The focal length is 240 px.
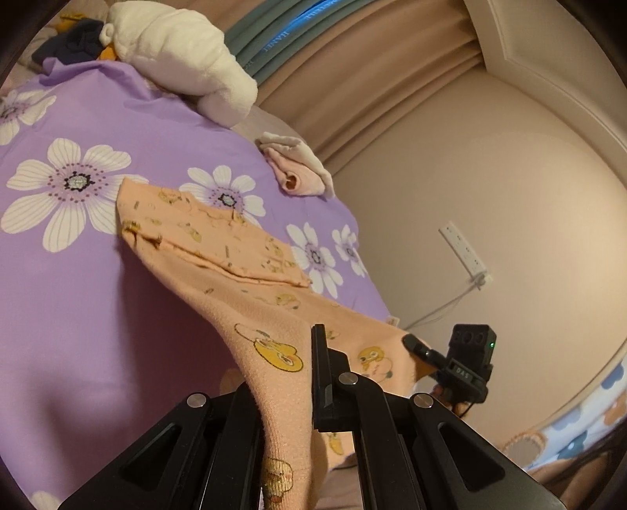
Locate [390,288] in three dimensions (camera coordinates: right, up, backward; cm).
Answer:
(44.0, -11.6, -130.8)

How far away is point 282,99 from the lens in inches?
45.90

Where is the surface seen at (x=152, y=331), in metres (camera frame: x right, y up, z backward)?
(-0.171, -0.068, -0.211)

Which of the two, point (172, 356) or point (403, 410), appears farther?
point (172, 356)

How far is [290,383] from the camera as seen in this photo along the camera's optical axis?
0.271 ft

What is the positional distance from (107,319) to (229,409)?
0.210m

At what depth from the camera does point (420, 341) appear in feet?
0.933

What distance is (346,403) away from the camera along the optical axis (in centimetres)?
7.6

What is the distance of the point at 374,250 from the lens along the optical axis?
142.5 cm

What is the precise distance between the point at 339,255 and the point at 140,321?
2.324 ft

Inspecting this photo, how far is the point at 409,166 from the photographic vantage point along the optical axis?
139.1 centimetres

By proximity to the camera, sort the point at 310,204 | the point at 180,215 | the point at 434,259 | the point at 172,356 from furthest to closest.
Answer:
the point at 434,259 > the point at 310,204 > the point at 180,215 > the point at 172,356

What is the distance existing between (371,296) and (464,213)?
81.1 centimetres

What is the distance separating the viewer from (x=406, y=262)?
128.7cm

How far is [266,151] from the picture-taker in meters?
0.731

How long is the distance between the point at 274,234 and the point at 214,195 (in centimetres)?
17.5

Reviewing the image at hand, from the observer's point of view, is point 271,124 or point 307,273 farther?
point 271,124

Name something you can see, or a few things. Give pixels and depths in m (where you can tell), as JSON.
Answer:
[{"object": "white rolled blanket", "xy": [184, 51]}, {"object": "folded pink garment", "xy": [298, 169], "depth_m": 0.704}, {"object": "purple flowered bedsheet", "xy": [59, 275]}, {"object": "socket strip", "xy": [466, 251], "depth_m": 1.085}, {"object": "small orange garment", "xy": [235, 283]}]
